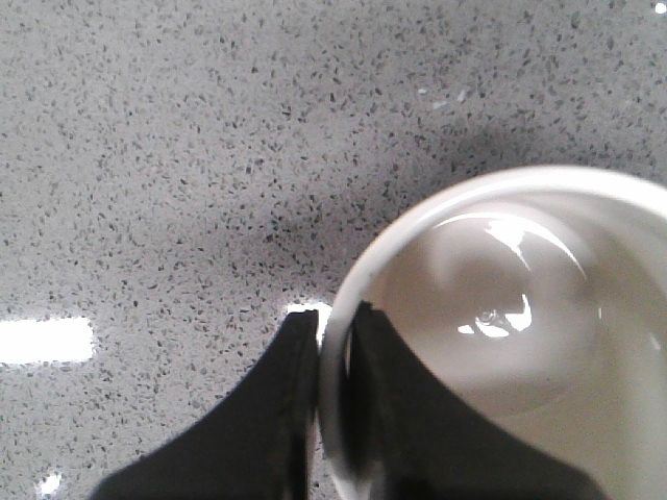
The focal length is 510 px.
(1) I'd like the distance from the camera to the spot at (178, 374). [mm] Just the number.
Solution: 210
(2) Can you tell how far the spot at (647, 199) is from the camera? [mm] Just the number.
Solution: 105
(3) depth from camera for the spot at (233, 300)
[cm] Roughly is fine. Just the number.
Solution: 20
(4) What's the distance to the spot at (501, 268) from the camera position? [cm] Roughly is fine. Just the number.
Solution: 18
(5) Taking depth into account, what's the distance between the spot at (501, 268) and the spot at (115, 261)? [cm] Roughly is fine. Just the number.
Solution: 15
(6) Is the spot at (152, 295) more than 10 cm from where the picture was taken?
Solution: Yes.
